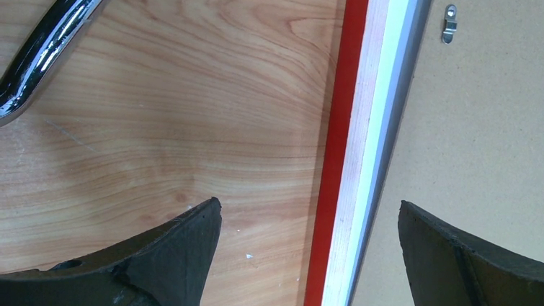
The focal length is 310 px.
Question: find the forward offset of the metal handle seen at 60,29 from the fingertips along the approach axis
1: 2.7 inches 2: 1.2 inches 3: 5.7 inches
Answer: 2: 1.2 inches

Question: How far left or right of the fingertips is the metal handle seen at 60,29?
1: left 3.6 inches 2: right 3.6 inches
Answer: 1: left 3.6 inches

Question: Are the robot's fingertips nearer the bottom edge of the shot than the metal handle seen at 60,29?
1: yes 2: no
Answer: 1: yes

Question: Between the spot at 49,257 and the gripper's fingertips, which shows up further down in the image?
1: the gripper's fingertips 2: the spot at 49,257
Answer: 2: the spot at 49,257

